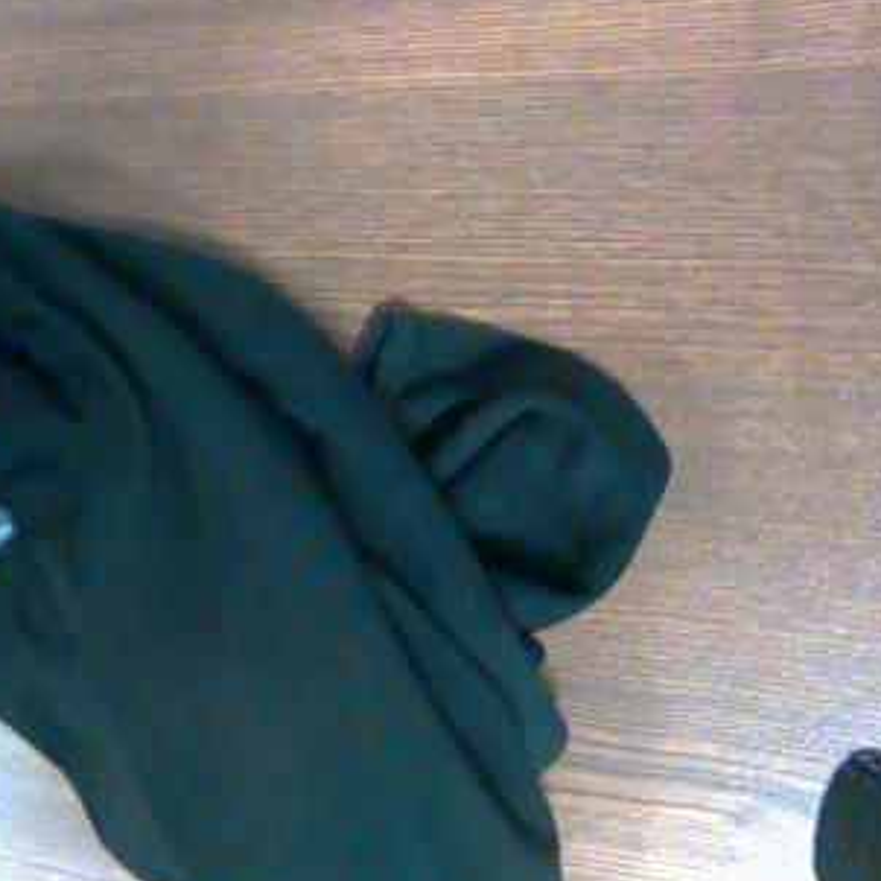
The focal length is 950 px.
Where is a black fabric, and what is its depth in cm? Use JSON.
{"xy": [316, 529], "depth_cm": 36.1}
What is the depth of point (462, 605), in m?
0.352
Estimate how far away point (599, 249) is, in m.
0.363
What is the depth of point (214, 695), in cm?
36.7
